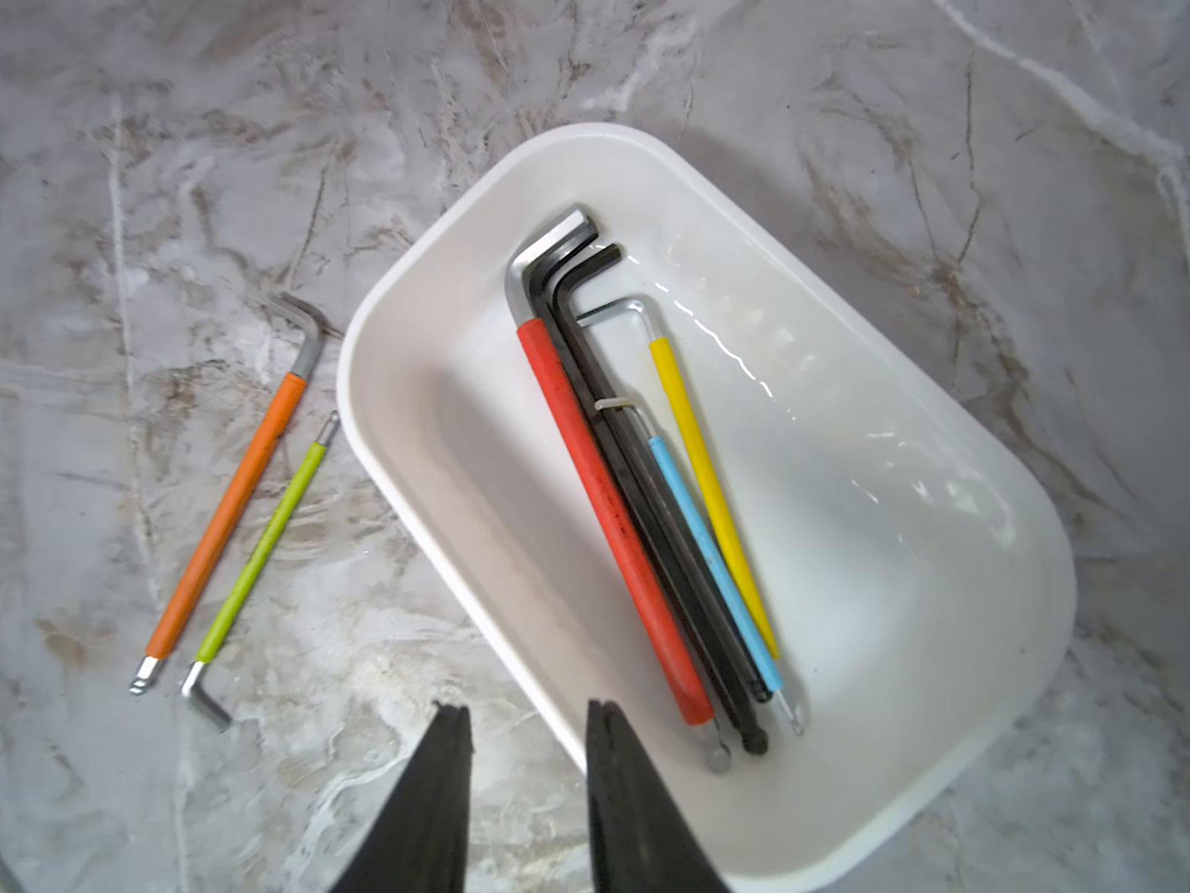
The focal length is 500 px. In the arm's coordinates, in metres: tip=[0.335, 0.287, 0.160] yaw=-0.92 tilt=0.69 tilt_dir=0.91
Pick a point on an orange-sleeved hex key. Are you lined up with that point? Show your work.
Orange-sleeved hex key: pixel (300, 311)
Going straight down, the gripper lands at: (597, 627)
Gap right in the picture ≈ -0.160 m
Gap up in the picture ≈ 0.153 m
Picture right, in the arm's axes = (cos(yaw), sin(yaw)) = (cos(-0.92), sin(-0.92)) = (0.606, -0.796)
Picture up, in the arm's axes = (-sin(yaw), cos(yaw)) = (0.796, 0.606)
Move = gap right * picture right + gap up * picture up = -0.160 * (0.606, -0.796) + 0.153 * (0.796, 0.606) = (0.025, 0.220) m
Target = tip + move = (0.335, 0.287) + (0.025, 0.220) = (0.360, 0.507) m
Length of the move = sqrt(0.025^2 + 0.220^2) = 0.221 m
Lined up (within 0.02 m)? 0.221 >= 0.02, so no
